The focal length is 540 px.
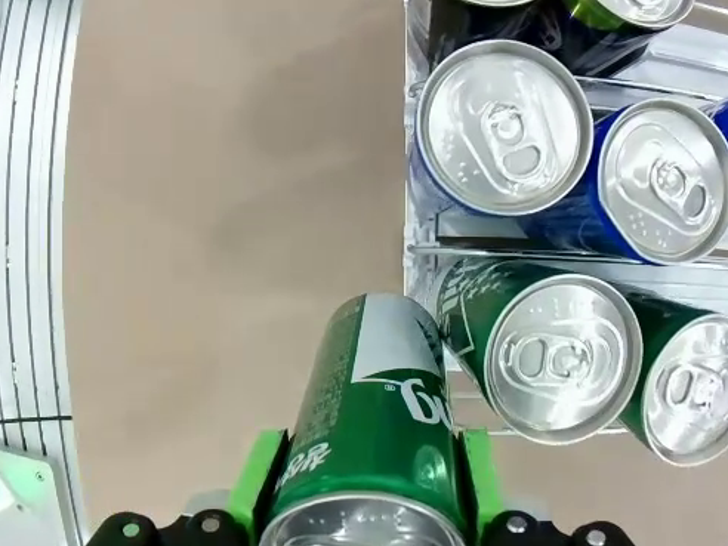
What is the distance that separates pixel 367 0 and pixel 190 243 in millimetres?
176

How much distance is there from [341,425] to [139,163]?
0.246 m

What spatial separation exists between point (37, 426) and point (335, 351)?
1.552ft

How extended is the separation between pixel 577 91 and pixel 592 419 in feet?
0.322

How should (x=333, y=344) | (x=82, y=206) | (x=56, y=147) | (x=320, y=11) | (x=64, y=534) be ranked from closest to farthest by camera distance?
1. (x=333, y=344)
2. (x=320, y=11)
3. (x=82, y=206)
4. (x=56, y=147)
5. (x=64, y=534)

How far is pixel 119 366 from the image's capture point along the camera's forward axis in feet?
1.027

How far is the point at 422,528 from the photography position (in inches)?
3.85

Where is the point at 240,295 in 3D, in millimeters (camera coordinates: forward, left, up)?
(302, 72, -12)

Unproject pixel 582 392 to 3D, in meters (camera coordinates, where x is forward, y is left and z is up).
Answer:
(0.148, -0.066, -0.035)

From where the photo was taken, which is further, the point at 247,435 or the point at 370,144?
the point at 247,435

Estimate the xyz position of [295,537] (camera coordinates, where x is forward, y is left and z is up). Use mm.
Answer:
(100, 14, -55)

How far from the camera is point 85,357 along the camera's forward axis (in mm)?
314

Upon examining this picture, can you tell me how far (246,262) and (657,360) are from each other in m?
0.224

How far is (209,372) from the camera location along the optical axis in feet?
1.012

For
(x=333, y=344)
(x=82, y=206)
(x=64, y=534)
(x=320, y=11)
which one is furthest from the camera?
(x=64, y=534)

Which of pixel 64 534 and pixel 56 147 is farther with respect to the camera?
pixel 64 534

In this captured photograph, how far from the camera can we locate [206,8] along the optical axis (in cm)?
28.9

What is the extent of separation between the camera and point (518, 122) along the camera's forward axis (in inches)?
5.64

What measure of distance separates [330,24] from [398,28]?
0.128 feet

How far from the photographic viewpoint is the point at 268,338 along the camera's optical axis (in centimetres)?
30.4

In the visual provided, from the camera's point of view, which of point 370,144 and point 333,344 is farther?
point 370,144

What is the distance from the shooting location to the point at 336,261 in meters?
0.296

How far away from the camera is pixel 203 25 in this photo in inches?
11.40
